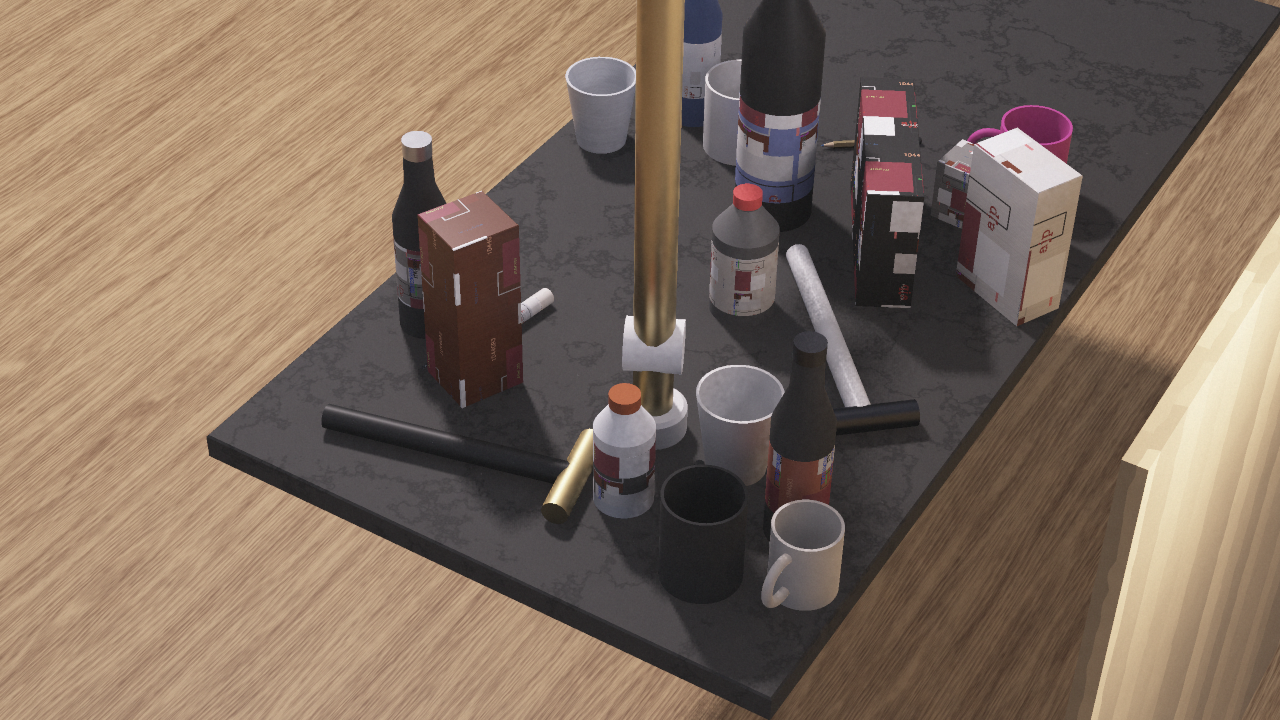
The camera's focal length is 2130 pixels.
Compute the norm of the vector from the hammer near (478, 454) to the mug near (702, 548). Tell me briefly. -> Close to 0.9 ft.
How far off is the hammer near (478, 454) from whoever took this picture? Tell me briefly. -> 6.8 ft.
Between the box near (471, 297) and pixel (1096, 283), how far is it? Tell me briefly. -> 5.3 ft or so.
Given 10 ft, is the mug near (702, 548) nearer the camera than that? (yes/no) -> yes
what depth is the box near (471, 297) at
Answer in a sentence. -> I'd say 6.8 ft.
